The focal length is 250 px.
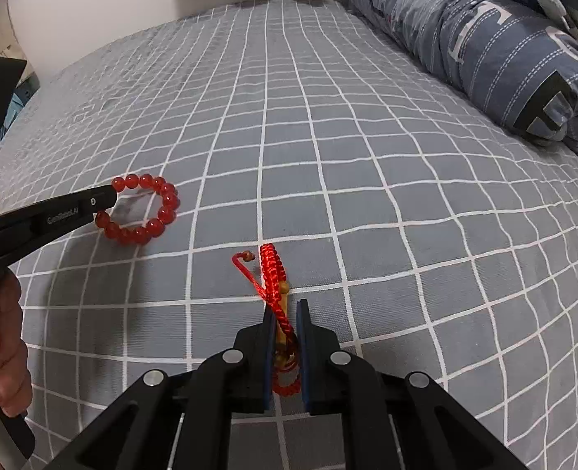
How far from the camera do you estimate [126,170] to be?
232mm

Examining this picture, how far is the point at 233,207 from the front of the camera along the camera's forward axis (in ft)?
0.62

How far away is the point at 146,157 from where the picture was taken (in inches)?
9.49

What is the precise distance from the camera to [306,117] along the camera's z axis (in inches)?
10.25

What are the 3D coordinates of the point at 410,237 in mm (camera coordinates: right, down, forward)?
(85, 1, 164)

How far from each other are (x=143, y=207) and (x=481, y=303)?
27.8cm

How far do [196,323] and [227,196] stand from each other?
0.10 meters

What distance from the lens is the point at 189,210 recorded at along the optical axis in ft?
0.62

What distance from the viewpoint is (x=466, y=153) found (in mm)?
207

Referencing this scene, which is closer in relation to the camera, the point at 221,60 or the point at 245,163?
the point at 245,163

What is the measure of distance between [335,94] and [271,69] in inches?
6.13

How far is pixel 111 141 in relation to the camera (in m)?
0.28

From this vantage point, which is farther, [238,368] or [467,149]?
[467,149]

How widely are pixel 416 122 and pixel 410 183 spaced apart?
114 mm

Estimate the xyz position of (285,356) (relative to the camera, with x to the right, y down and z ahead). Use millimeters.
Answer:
(-2, 56, 109)

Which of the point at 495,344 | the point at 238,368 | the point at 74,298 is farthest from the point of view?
the point at 74,298

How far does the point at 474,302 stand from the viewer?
0.441 ft

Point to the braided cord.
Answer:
(276, 290)
